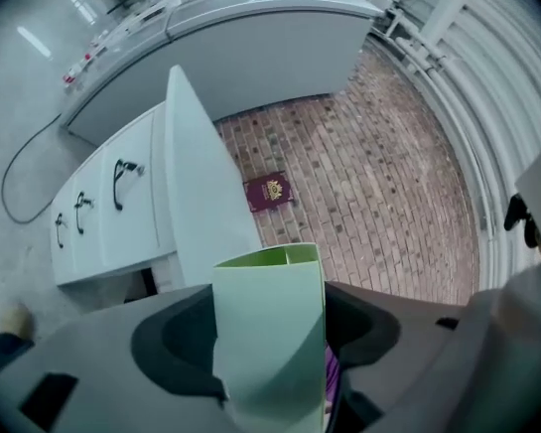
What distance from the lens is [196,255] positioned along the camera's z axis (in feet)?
0.536

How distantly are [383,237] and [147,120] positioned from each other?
1.079 m

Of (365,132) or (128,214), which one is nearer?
(128,214)

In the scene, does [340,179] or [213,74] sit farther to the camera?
[340,179]

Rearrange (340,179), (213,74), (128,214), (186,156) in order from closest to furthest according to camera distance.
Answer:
(186,156) → (128,214) → (213,74) → (340,179)

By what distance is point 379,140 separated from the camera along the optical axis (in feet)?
2.530

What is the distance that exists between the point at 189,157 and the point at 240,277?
0.212 m

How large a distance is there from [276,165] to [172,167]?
67.9 cm

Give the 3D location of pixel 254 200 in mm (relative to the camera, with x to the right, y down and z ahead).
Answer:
(-77, -79, 716)

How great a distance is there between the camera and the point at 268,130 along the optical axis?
2.622 ft

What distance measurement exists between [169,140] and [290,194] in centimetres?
60.1

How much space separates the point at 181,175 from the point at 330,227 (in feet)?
2.353

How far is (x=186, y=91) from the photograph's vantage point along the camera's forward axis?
0.228 metres

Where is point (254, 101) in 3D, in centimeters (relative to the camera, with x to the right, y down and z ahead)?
(-8.5, -63.0, 69.6)

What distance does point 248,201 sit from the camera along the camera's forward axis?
71.5 centimetres

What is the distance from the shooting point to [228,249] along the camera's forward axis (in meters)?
0.281

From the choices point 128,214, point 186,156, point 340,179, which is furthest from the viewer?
point 340,179

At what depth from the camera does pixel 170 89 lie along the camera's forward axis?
0.562ft

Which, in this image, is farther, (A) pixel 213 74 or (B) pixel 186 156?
(A) pixel 213 74

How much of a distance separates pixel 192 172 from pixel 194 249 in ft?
0.393

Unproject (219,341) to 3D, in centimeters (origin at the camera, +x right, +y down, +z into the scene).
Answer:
(-3.0, 7.7, 7.4)

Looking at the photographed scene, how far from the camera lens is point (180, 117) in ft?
0.633

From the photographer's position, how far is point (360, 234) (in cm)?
73.2
